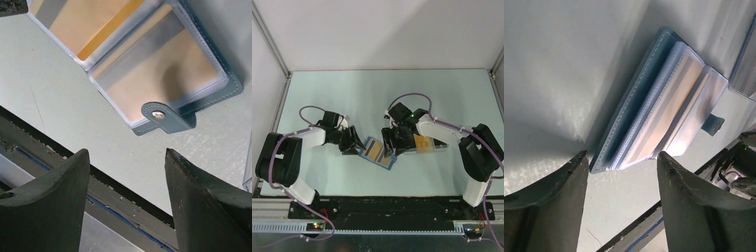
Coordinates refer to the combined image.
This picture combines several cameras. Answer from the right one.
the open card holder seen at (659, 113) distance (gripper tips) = 0.043m
